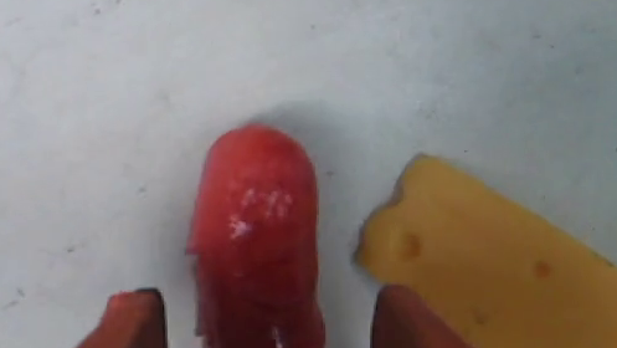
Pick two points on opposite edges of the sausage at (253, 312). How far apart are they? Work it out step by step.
True size ~ 2.7 cm
Endpoints: (197, 320), (318, 303)
Apparent size = sqrt((318 - 197)**2 + (320 - 303)**2) = 122 px
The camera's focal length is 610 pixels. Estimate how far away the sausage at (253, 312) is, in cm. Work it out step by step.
Depth = focal length * true size / apparent size = 610 * 2.7 / 122 = 13.5 cm
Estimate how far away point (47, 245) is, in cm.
13.8
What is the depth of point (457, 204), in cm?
14.0
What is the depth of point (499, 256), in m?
0.135
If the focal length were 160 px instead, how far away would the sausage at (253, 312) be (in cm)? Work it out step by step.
Depth = focal length * true size / apparent size = 160 * 2.7 / 122 = 3.5 cm
